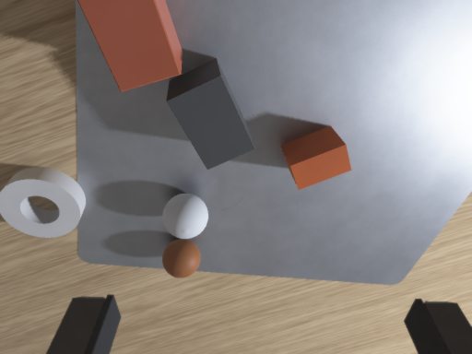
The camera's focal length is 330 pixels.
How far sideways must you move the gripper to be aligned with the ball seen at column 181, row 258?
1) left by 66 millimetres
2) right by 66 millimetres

1

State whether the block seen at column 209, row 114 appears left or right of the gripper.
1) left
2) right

1

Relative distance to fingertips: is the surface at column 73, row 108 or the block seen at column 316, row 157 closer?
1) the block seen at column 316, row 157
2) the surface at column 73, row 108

1

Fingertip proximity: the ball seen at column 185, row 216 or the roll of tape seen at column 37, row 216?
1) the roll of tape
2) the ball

2

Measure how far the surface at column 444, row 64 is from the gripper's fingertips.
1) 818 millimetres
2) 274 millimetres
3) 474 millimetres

2

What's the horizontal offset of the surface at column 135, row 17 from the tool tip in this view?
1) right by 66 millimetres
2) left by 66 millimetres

2

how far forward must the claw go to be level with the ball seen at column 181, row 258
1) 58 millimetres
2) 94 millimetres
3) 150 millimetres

3

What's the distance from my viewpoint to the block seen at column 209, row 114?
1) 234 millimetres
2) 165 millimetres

1

